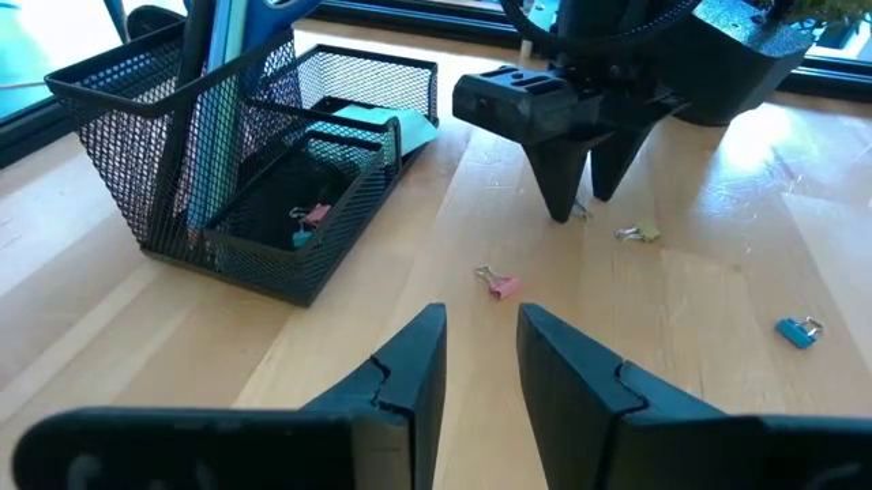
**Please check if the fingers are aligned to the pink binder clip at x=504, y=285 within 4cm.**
no

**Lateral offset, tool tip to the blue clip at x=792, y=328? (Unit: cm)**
right: 17.0

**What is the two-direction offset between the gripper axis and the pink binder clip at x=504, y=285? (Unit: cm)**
right: 2.5, then down: 4.5

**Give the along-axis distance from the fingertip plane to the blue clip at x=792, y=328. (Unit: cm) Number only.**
10.0

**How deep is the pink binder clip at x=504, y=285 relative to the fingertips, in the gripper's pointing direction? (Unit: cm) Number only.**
12.4

